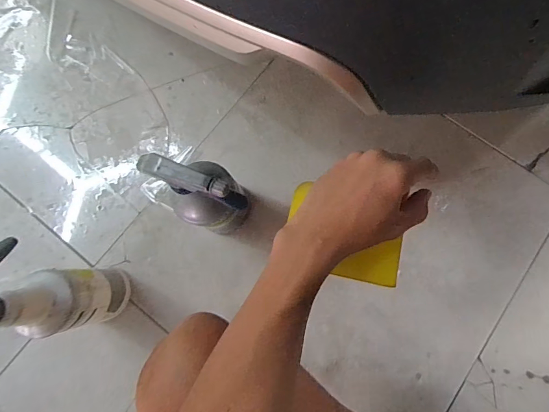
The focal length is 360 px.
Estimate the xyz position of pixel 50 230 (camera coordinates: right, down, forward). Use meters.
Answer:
(-0.400, 0.038, 0.713)

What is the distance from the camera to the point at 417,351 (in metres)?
0.601

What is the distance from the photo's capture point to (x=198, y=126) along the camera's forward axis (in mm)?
707

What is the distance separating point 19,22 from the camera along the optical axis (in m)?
0.811

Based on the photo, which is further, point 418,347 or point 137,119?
point 137,119

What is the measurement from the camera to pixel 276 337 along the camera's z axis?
26.2 centimetres

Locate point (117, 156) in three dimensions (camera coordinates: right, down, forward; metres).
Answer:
(-0.296, -0.098, 0.724)

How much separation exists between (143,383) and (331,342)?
13.99 inches

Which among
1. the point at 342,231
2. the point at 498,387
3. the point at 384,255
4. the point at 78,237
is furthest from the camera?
the point at 78,237

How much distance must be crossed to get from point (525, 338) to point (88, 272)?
0.686 meters

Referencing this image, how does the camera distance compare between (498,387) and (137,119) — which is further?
(137,119)

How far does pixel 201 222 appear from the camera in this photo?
54.1 centimetres

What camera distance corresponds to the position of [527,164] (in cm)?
62.2

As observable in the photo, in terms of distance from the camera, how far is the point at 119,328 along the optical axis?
669 millimetres

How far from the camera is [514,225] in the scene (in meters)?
0.614

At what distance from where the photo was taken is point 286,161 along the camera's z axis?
68.3cm

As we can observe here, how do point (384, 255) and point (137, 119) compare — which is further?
point (137, 119)

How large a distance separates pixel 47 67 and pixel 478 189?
90.8cm

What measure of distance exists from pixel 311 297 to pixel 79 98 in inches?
27.53

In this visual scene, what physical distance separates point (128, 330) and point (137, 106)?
408 mm

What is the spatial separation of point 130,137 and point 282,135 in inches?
11.54

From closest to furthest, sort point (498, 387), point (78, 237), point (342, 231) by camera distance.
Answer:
point (342, 231) → point (498, 387) → point (78, 237)

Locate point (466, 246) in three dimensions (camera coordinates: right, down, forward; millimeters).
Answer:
(340, 70, 621)
